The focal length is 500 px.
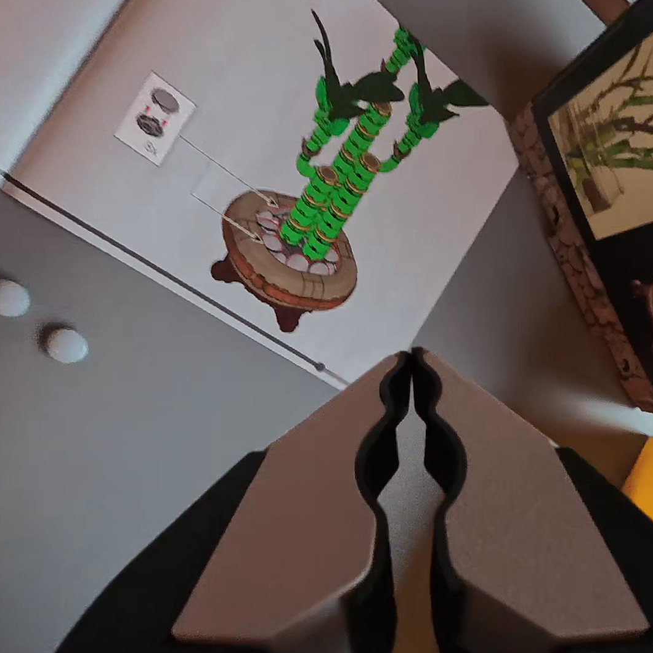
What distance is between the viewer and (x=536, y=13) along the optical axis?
0.283 m

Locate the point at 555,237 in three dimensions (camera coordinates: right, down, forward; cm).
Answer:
(13.3, -4.9, 27.3)

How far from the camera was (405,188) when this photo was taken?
27.6 cm

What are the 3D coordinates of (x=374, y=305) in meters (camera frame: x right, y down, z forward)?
(0.029, -0.009, 0.273)

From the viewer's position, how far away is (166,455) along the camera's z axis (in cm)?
26.4

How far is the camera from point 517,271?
0.918ft

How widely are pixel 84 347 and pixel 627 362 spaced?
290mm

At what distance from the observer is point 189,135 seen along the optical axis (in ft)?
0.869

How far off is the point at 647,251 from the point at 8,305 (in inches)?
11.54

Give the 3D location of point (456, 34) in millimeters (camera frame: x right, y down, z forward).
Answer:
(73, -150, 279)

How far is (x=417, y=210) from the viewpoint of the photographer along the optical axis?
10.86 inches

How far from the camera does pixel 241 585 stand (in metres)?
0.069

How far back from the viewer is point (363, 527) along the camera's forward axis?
0.076 meters

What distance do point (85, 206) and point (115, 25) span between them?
3.16 inches

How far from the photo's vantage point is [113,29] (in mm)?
265

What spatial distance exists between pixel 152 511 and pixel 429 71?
0.269m
